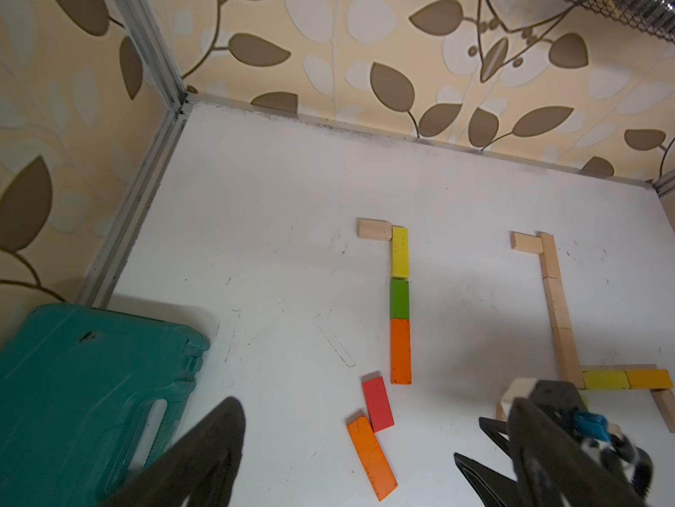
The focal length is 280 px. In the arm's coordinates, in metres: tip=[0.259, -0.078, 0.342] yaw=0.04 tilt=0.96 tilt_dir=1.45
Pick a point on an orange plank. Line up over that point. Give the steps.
Orange plank: at (399, 324)
Where the gripper would land: (321, 408)
Gap right in the image ≈ 0.107 m
Gap up in the image ≈ 0.108 m
Image right, in the arm's axes = (cos(yaw), sin(yaw)) = (cos(0.04), sin(0.04)) = (0.999, 0.040)
Image up, in the arm's axes = (-sin(yaw), cos(yaw)) = (-0.040, 0.999)
Move = gap right · image right + gap up · image up = 0.107 · (0.999, 0.040) + 0.108 · (-0.040, 0.999) = (0.103, 0.112) m
Target = tip + move = (0.259, -0.078) + (0.103, 0.112) = (0.362, 0.034) m
Length of the move = √(0.103² + 0.112²) = 0.152 m
Lined up before the move (within 0.02 m)? 0.152 ≥ 0.02, so no
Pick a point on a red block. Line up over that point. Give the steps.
Red block: at (374, 388)
Where the gripper would land: (321, 408)
Gap right in the image ≈ 0.071 m
Gap up in the image ≈ 0.024 m
Image right, in the arm's axes = (cos(yaw), sin(yaw)) = (cos(0.04), sin(0.04)) = (0.999, 0.040)
Image up, in the arm's axes = (-sin(yaw), cos(yaw)) = (-0.040, 0.999)
Move = gap right · image right + gap up · image up = 0.071 · (0.999, 0.040) + 0.024 · (-0.040, 0.999) = (0.070, 0.027) m
Target = tip + move = (0.259, -0.078) + (0.070, 0.027) = (0.329, -0.051) m
Length of the move = √(0.070² + 0.027²) = 0.075 m
Lined up before the move (within 0.02 m)? 0.075 ≥ 0.02, so no
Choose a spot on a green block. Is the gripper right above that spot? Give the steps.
Green block: at (399, 286)
Where the gripper would land: (321, 408)
Gap right in the image ≈ 0.110 m
Gap up in the image ≈ 0.167 m
Image right, in the arm's axes = (cos(yaw), sin(yaw)) = (cos(0.04), sin(0.04)) = (0.999, 0.040)
Image up, in the arm's axes = (-sin(yaw), cos(yaw)) = (-0.040, 0.999)
Move = gap right · image right + gap up · image up = 0.110 · (0.999, 0.040) + 0.167 · (-0.040, 0.999) = (0.103, 0.171) m
Target = tip + move = (0.259, -0.078) + (0.103, 0.171) = (0.362, 0.093) m
Length of the move = √(0.103² + 0.171²) = 0.200 m
Lined up (within 0.02 m)? 0.200 ≥ 0.02, so no
